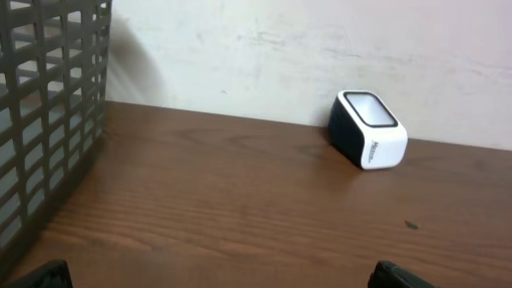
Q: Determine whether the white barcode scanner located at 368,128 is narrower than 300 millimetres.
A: Yes
